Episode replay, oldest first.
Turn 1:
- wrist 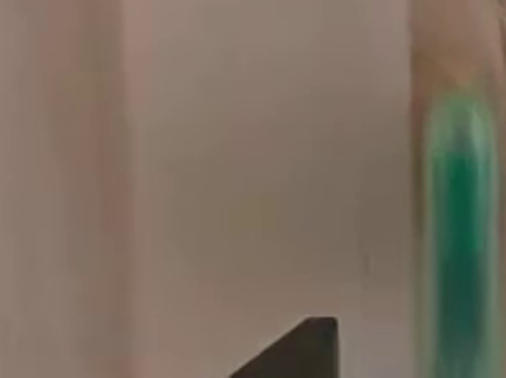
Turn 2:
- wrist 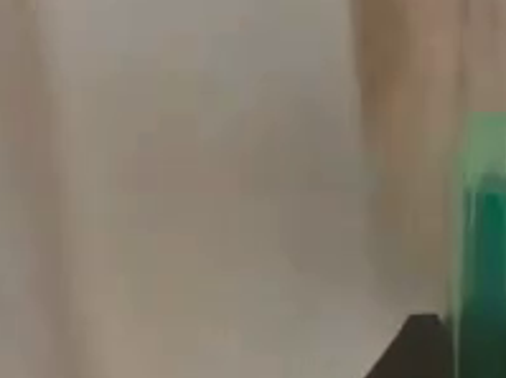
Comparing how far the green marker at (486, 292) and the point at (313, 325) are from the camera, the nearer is the green marker at (486, 292).
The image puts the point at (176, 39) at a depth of 12 centimetres.
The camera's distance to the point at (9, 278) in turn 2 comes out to 13 centimetres.
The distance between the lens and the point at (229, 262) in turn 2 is 13 centimetres.
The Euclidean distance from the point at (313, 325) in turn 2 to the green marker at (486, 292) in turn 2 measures 4 centimetres.
